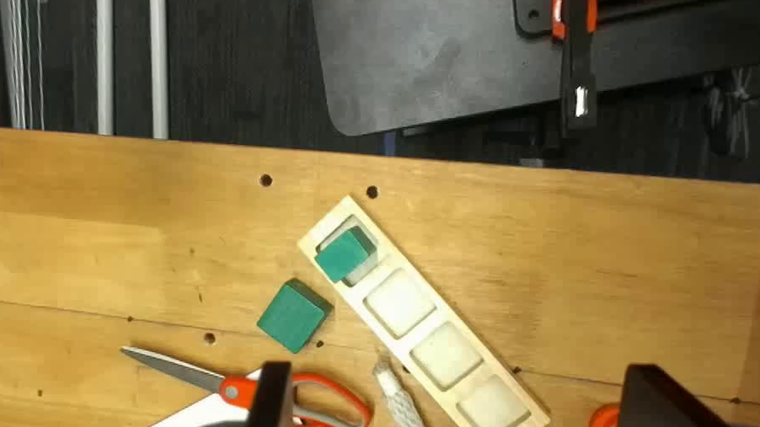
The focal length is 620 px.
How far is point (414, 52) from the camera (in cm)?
47.2
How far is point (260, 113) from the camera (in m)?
1.344
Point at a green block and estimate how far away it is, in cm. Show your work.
Pixel: (297, 311)
Edges: (275, 340), (312, 290)
Span in pixels = √((312 - 275)² + (340 - 290)²) = 62 px
Physical span ≈ 4.7 cm
Depth = focal length × physical span / span in pixels = 620 × 4.7 / 62 = 47.0 cm
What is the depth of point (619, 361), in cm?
43.2
